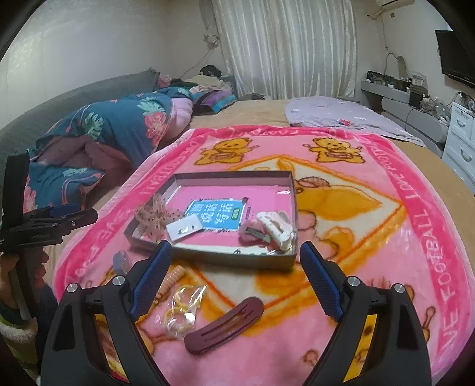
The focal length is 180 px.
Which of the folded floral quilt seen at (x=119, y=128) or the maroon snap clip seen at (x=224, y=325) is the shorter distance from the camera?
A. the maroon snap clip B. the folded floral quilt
A
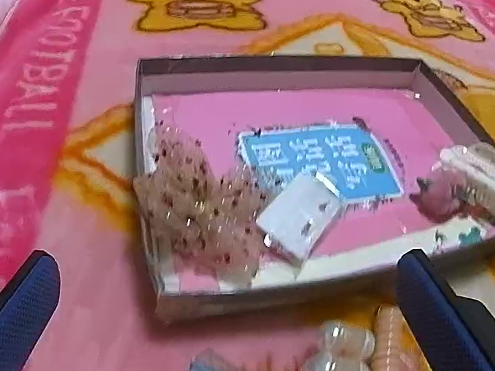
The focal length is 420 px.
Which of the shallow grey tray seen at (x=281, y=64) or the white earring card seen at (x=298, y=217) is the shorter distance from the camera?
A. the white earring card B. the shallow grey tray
A
